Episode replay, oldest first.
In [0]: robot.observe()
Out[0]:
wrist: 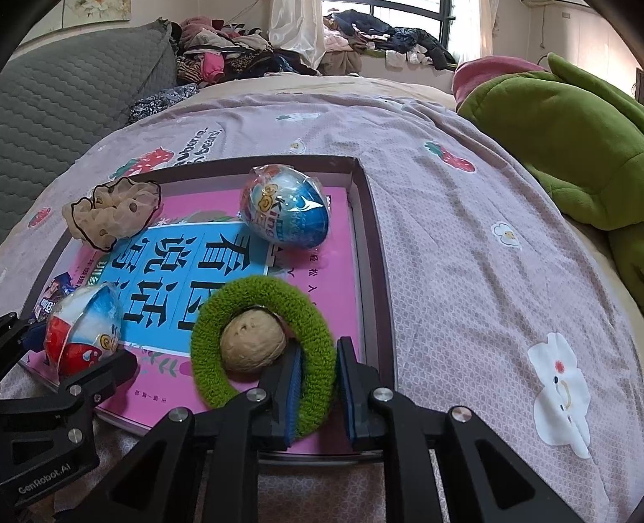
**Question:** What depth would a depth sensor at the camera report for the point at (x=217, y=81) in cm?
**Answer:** 114.1 cm

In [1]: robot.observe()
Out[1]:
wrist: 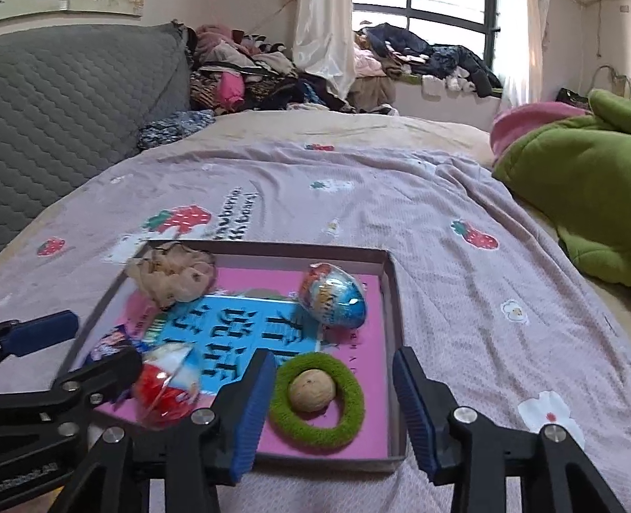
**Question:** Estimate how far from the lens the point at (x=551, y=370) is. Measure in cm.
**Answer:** 22.2 cm

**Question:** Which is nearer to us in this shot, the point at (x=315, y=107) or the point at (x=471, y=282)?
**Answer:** the point at (x=471, y=282)

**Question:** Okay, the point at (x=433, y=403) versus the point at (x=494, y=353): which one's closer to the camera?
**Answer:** the point at (x=433, y=403)

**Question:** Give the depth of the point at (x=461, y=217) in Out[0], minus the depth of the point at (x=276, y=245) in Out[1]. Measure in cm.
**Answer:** -14.1 cm

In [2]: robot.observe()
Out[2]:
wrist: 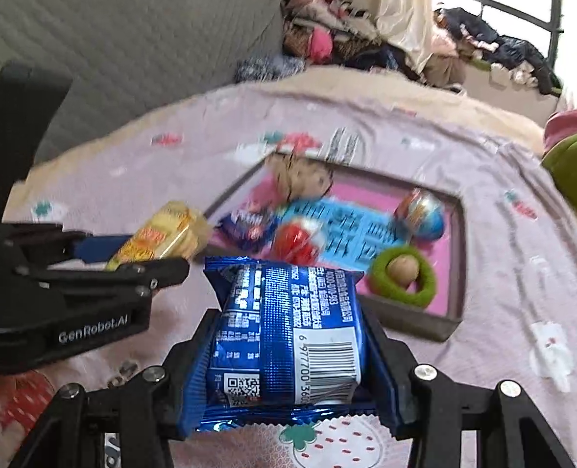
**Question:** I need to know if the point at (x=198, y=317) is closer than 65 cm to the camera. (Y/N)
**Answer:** Y

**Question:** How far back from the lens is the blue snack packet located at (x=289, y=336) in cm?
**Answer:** 9.7 cm

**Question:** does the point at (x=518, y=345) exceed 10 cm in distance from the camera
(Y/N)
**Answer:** Y

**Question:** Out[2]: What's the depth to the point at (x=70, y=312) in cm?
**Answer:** 8.3 cm

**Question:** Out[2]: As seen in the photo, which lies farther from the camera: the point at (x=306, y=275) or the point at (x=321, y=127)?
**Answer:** the point at (x=321, y=127)

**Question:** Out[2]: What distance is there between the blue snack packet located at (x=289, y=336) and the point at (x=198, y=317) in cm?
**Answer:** 19.8 cm

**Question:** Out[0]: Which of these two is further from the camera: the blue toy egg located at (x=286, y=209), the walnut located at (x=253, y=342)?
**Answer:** the blue toy egg

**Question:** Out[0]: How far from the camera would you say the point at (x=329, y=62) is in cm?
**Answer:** 176.6 cm

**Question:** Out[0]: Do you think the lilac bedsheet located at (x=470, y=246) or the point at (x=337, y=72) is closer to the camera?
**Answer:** the lilac bedsheet located at (x=470, y=246)

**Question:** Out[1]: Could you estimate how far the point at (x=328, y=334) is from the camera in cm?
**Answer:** 28.2 cm

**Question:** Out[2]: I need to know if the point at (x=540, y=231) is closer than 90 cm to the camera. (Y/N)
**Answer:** Y

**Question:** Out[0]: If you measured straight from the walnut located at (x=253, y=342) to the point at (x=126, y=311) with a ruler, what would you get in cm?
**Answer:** 11.6 cm

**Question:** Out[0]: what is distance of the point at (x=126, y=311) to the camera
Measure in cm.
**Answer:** 14.3 cm

